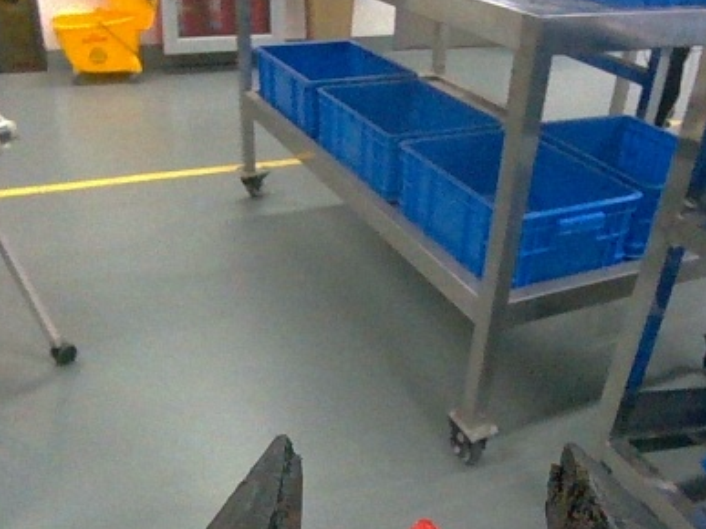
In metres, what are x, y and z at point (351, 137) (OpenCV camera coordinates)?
(-0.008, -0.316, 1.865)

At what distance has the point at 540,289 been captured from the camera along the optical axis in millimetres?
1389

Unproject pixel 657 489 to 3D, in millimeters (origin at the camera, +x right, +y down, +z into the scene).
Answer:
(468, 349, 1111)

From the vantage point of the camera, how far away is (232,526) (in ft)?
0.260

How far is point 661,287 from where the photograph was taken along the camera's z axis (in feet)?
3.501

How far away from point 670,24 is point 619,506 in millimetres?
1295

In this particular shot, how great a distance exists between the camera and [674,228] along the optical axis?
1015 mm

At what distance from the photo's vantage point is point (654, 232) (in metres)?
1.047

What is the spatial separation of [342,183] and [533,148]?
2.486 ft

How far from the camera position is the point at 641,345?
43.79 inches

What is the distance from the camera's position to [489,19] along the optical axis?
1201mm

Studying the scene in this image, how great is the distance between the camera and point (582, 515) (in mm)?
82

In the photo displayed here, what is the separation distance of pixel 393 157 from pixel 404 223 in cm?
16.1

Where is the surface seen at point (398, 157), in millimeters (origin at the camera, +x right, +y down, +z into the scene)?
(102, -243, 1702)

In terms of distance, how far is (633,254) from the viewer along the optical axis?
1.514 meters
